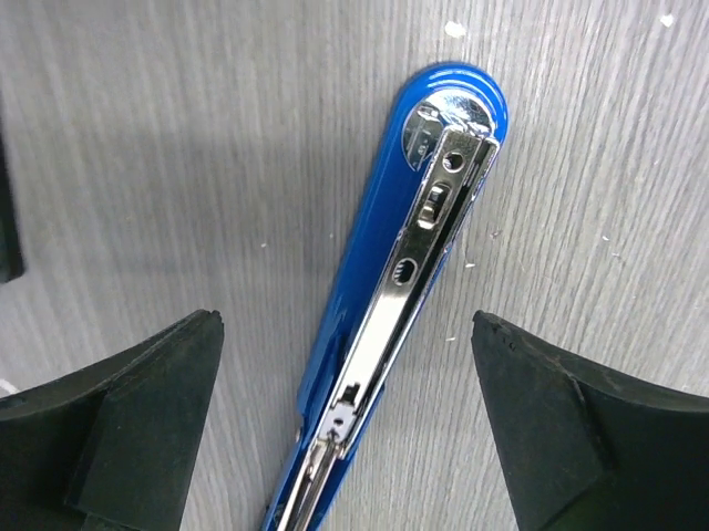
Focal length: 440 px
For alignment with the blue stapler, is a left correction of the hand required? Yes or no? no
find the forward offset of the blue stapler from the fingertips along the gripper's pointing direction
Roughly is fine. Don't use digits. two centimetres
